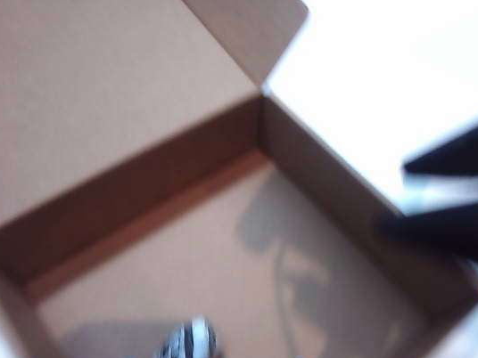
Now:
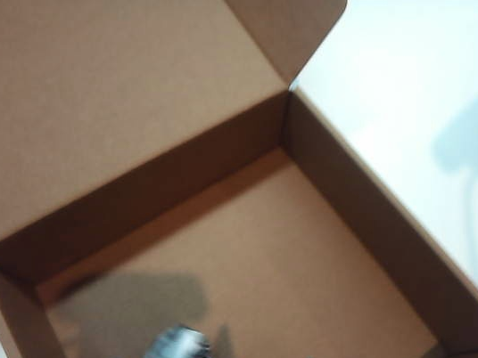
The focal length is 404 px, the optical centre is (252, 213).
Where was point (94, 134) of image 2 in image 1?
[80, 135]
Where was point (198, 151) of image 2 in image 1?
[179, 150]
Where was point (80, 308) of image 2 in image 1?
[70, 305]
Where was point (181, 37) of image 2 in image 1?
[159, 50]
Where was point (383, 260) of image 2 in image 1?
[359, 245]
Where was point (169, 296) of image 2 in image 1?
[157, 290]
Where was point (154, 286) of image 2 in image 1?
[142, 281]
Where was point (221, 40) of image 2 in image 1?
[196, 51]
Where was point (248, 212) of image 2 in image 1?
[230, 209]
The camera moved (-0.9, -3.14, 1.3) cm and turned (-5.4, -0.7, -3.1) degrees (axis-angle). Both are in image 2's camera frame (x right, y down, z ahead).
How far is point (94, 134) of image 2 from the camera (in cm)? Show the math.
In image 1: (80, 135)
Lens distortion: small
Corrected for the turn = (80, 135) rotated by (5.4, 0.7, 3.1) degrees = (87, 86)
Parallax in y = 86 - 134 = -48 px
Pixels from centre = 86 - 213 = -127 px
Depth = (focal length × move down - pixels from centre × move ahead) / parallax = (404 × (-3.14) - (-127) × 1.3) / (-48) = (-1268.56 - (-165.1)) / (-48) = -1103.46 / (-48) = 23.0 cm
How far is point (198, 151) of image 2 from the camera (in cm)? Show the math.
In image 1: (179, 150)
Lens distortion: small
Corrected for the turn = (179, 150) rotated by (5.4, 0.7, 3.1) degrees = (187, 107)
Parallax in y = 107 - 151 = -44 px
Pixels from centre = 107 - 213 = -106 px
Depth = (focal length × move down - pixels from centre × move ahead) / parallax = (404 × (-3.14) - (-106) × 1.3) / (-44) = (-1268.56 - (-137.8)) / (-44) = -1130.76 / (-44) = 25.7 cm
